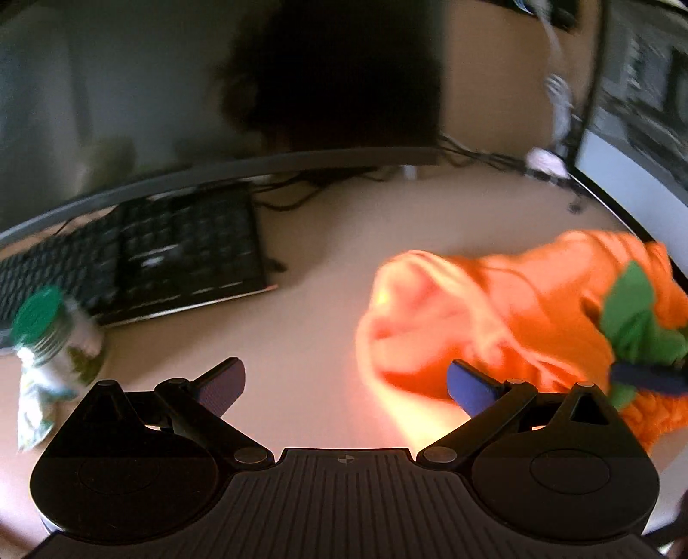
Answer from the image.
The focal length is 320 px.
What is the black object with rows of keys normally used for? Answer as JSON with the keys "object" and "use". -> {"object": "keyboard", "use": "typing text and commands into a computer"}
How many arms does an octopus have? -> Eight arms
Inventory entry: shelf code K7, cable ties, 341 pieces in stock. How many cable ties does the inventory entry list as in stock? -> The entry lists 341 pieces in stock.
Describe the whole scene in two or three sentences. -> A desk is seen from just above a black two-fingered gripper. A black keyboard and a dark monitor are on the left, with a small green-lidded container nearby. A bright orange piece of fabric with something green on it lies on the right, and cables run along the back.
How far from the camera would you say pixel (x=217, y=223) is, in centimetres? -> 31.0
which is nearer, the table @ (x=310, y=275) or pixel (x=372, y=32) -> pixel (x=372, y=32)
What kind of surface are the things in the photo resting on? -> They are resting on a light beige tabletop.
